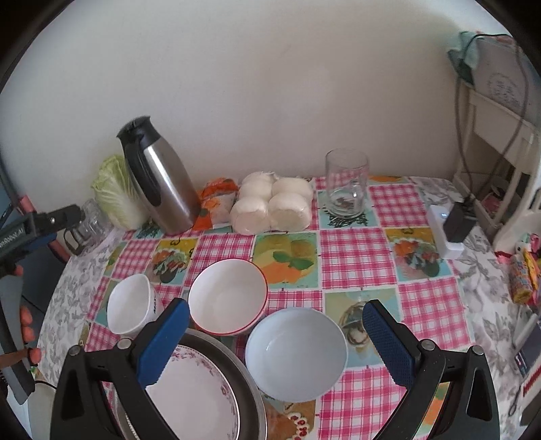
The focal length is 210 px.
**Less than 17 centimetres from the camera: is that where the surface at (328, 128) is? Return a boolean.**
False

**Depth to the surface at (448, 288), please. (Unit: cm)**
About 24.9 centimetres.

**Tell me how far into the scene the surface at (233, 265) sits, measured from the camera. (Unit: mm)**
About 296 millimetres.

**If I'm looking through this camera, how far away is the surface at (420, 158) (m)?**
About 0.434 metres.

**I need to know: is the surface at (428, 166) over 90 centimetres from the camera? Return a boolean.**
False

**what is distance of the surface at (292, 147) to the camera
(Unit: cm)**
About 47.7 centimetres.

